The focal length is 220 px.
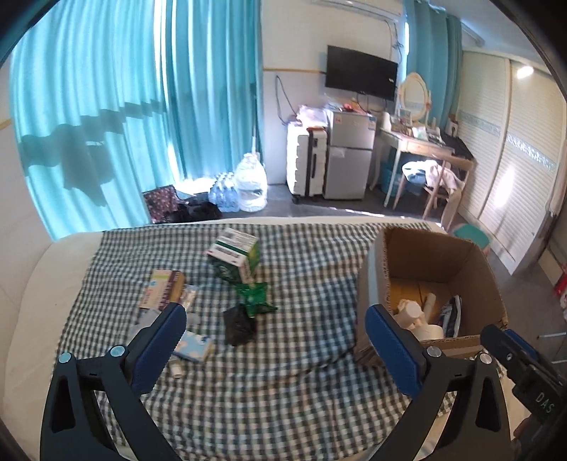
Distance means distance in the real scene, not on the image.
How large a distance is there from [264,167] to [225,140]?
477 mm

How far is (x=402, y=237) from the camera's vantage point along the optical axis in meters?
0.380

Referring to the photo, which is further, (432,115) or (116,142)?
(432,115)

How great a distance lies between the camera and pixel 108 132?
2.958 ft

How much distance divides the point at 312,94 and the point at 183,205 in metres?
1.496

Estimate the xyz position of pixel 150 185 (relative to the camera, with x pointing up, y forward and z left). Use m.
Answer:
(0.500, 1.629, 1.079)

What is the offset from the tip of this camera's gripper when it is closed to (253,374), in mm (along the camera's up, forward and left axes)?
(-189, 194, 36)

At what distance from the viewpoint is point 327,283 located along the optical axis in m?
0.465

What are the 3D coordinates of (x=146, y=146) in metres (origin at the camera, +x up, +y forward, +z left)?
(0.800, 1.446, 1.061)

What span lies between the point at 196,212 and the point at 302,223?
52.60 inches

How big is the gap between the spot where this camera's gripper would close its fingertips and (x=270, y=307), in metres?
0.294

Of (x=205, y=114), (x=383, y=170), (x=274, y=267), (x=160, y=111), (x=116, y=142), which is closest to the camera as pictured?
(x=274, y=267)

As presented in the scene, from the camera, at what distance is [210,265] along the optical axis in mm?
499

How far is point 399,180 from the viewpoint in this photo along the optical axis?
1717 millimetres

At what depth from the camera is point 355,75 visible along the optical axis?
1.424 meters

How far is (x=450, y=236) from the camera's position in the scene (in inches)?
13.76

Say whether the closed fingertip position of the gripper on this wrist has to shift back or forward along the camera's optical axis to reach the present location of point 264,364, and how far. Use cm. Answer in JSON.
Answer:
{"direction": "forward", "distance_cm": 21.3}

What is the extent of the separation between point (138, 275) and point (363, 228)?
0.611 metres

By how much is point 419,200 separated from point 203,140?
7.559 ft

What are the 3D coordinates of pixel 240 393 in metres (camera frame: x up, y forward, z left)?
(-0.250, 0.300, 0.058)

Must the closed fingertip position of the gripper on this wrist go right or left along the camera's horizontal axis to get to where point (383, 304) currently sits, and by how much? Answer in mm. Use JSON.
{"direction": "right", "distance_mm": 151}

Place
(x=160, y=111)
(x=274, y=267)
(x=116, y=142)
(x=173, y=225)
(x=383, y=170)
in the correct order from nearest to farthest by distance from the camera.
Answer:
1. (x=274, y=267)
2. (x=173, y=225)
3. (x=116, y=142)
4. (x=160, y=111)
5. (x=383, y=170)

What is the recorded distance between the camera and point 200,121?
177.5 centimetres

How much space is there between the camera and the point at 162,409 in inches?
9.99

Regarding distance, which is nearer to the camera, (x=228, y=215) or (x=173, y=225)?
(x=173, y=225)

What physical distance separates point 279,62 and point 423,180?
1559 millimetres

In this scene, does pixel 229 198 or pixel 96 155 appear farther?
pixel 229 198
